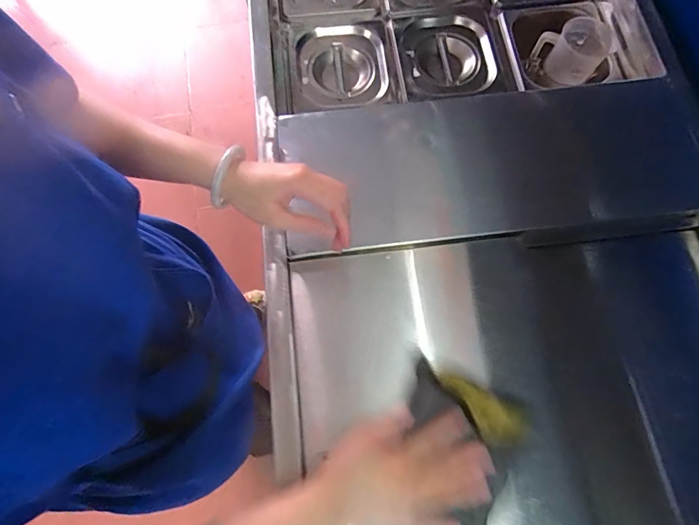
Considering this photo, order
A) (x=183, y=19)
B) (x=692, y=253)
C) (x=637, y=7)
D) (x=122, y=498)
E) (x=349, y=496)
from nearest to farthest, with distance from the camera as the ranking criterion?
(x=349, y=496) < (x=122, y=498) < (x=692, y=253) < (x=637, y=7) < (x=183, y=19)

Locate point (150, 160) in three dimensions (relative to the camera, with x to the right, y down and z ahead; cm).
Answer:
(-18.4, -9.4, 38.2)

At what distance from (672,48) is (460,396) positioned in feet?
1.919

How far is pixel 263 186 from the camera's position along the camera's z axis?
1.202ft

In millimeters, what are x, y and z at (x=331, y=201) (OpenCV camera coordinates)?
(-16, -55, 373)

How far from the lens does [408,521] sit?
393 millimetres

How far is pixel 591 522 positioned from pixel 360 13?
0.753 m

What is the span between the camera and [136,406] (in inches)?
14.13

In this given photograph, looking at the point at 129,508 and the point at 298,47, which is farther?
the point at 298,47

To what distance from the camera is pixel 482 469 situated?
0.407 meters

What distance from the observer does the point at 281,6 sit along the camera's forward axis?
658mm

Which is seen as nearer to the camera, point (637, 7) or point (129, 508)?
point (129, 508)

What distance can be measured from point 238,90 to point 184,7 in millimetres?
589

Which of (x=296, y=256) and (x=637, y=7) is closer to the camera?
(x=296, y=256)

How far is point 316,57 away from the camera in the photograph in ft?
2.095

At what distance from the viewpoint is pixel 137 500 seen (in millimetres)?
457

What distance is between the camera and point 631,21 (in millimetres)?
637

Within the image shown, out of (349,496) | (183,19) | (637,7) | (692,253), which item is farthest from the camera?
(183,19)

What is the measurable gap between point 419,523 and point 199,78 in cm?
163.5

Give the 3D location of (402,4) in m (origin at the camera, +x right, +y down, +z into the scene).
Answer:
(0.084, -0.411, 0.661)

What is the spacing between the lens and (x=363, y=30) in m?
0.654

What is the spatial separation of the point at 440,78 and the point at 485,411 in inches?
19.38

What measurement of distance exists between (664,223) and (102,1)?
2.222 meters
